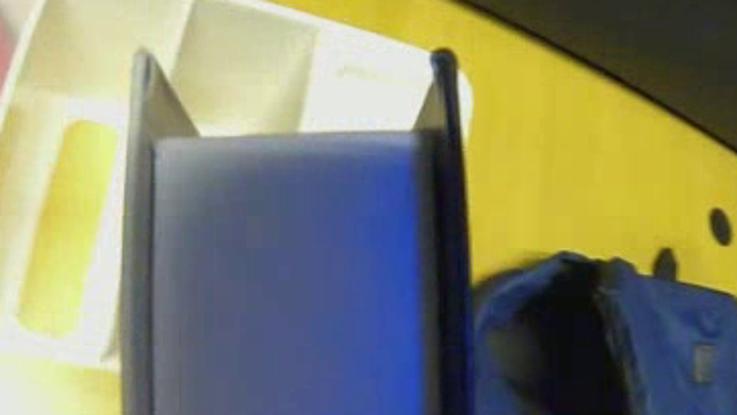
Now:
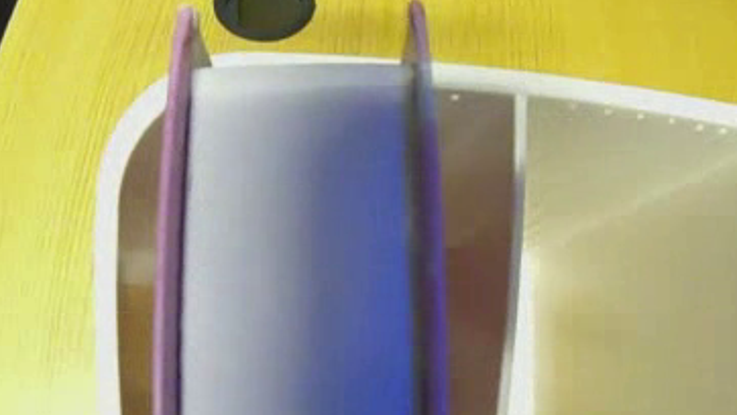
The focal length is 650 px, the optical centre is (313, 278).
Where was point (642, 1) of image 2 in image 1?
out of view
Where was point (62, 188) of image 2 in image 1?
out of view
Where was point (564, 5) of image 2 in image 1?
out of view
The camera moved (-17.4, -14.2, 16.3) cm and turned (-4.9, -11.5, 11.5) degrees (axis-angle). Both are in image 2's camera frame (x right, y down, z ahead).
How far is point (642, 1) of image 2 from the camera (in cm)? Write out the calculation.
In image 1: out of view, so can't triangulate
Depth by eye ≈ 34.2 cm
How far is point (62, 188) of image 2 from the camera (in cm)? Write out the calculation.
In image 1: out of view, so can't triangulate
Depth by eye ≈ 29.5 cm
